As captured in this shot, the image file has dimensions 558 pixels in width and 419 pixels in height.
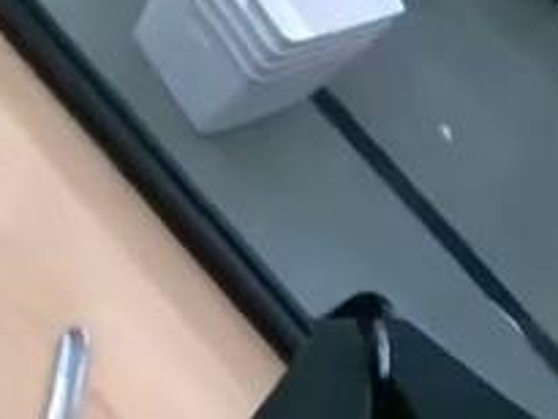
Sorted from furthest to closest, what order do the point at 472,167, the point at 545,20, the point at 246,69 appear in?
the point at 545,20 → the point at 472,167 → the point at 246,69

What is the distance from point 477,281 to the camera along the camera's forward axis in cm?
193.4

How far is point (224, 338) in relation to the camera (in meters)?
0.47

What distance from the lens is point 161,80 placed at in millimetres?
1730

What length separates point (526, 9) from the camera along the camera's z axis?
8.911 ft

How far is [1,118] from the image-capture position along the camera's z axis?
462mm

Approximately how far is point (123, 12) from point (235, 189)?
425 mm

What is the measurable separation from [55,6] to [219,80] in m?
0.35

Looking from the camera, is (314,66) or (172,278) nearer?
(172,278)

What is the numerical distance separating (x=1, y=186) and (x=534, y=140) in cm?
209.0

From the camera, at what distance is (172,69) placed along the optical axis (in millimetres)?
1701

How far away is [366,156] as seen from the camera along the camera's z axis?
1.95 m

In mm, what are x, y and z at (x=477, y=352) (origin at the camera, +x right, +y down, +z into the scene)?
(410, 294, 1823)

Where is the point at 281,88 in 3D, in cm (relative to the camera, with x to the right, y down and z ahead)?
(0.6, -23.2, 170.4)

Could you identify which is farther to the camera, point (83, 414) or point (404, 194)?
point (404, 194)

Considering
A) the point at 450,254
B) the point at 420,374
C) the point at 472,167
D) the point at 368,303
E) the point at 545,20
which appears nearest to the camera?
the point at 420,374

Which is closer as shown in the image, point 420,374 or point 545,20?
point 420,374

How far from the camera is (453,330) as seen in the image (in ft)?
5.98

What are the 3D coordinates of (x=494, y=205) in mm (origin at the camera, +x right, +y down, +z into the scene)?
(515, -10, 2116)

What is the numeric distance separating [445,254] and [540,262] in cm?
30.4

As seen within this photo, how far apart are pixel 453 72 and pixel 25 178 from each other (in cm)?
198.6

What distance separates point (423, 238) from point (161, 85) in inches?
25.43

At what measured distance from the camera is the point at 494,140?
2.25m
